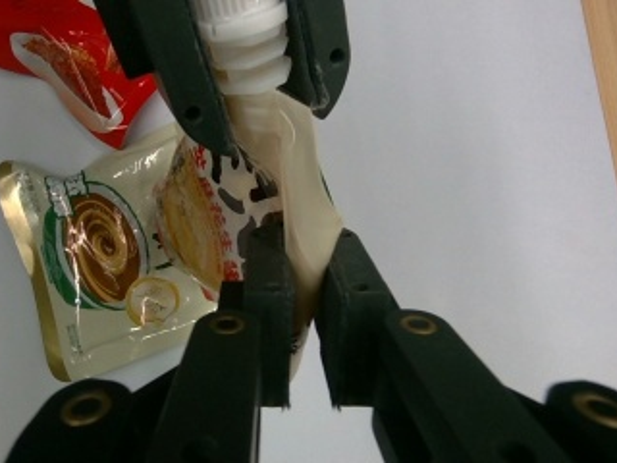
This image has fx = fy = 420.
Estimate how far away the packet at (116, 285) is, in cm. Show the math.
Real size ≈ 10.7 cm
Edges: (90, 167), (133, 359)
Size in the image = √((133 − 90)² + (359 − 167)²) = 197 px
Depth = focal length × real size ÷ size in the image = 420 × 10.7 ÷ 197 = 22.8 cm
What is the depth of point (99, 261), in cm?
22.2
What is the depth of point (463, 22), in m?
0.319
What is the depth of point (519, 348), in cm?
28.5
